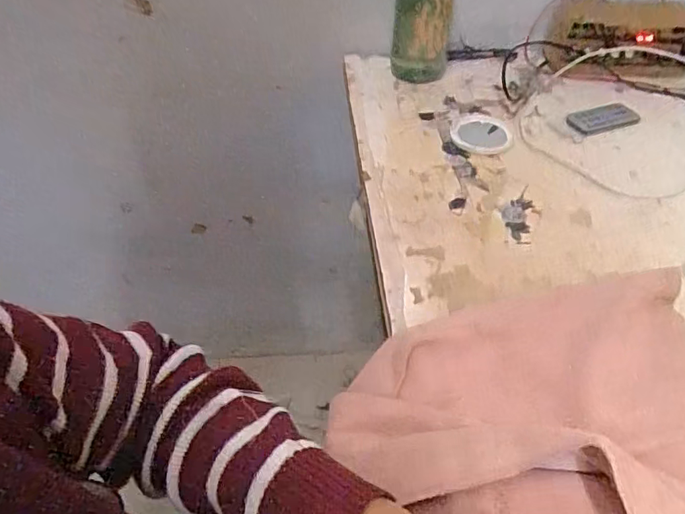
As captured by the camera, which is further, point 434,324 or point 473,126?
point 473,126

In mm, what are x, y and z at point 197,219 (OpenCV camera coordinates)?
(-289, -76, 1028)

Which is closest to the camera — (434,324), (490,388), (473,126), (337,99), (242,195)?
(490,388)

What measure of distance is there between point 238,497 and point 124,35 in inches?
26.84

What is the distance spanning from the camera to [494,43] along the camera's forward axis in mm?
846

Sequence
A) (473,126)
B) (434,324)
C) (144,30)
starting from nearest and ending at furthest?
(434,324) < (473,126) < (144,30)

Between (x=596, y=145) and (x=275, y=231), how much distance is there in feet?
2.147

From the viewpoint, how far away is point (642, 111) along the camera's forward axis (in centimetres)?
64.2

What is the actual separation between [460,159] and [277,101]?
14.41 inches

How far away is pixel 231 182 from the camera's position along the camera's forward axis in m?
0.993

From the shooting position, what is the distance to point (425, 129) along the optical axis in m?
0.633

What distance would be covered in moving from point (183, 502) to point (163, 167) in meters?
0.748

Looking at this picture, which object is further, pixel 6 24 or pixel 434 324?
pixel 6 24

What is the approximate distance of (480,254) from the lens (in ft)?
1.574

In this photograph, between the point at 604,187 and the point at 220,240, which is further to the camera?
the point at 220,240

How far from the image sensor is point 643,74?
69.0cm

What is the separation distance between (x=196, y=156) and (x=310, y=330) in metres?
0.480

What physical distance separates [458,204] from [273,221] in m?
0.595

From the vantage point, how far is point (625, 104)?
0.658 m

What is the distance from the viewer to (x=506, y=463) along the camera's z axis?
10.93 inches

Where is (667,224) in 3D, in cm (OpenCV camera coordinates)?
(31.7, -3.1, 50.2)

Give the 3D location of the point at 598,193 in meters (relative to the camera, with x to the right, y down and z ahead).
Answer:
(0.267, -0.067, 0.538)

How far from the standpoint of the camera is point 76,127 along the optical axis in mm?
872
